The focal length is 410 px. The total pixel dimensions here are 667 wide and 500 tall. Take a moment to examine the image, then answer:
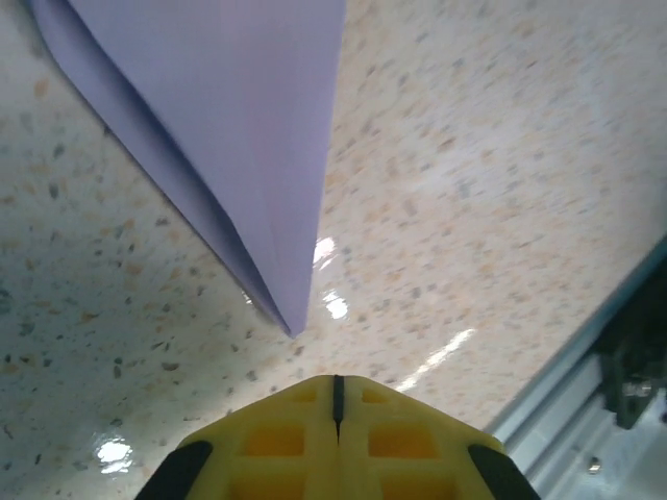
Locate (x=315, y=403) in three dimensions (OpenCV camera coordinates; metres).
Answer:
(-0.003, 0.029, 0.076)

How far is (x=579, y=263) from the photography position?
0.651 feet

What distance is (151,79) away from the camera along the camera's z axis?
9.0 centimetres

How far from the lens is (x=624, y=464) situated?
262 mm

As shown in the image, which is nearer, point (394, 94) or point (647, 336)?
point (394, 94)

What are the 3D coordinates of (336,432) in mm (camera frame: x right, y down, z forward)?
(0, 30, 65)

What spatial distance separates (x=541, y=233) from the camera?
0.177 metres

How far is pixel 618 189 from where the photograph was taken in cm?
20.8

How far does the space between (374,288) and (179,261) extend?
2.43 inches

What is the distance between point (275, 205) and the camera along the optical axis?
10.9 cm

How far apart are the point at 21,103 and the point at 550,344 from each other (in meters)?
0.217

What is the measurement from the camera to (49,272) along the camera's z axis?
0.085 meters

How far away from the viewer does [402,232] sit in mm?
136

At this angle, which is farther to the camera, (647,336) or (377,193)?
(647,336)

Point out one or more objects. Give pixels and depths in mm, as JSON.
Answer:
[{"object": "glossy speckled table", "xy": [470, 157], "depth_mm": 148}]

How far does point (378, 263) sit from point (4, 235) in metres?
0.096

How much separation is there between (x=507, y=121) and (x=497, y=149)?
1.2 cm
